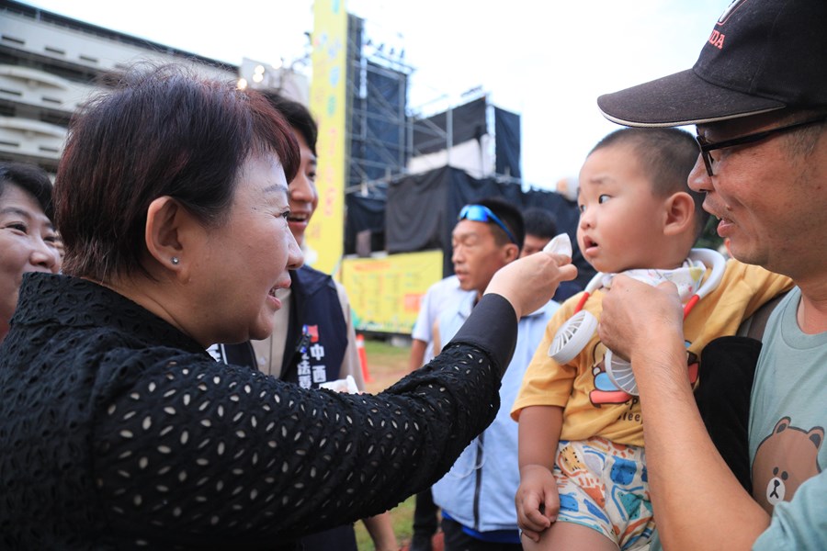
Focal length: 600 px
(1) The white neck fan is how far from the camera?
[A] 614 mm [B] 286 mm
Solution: A
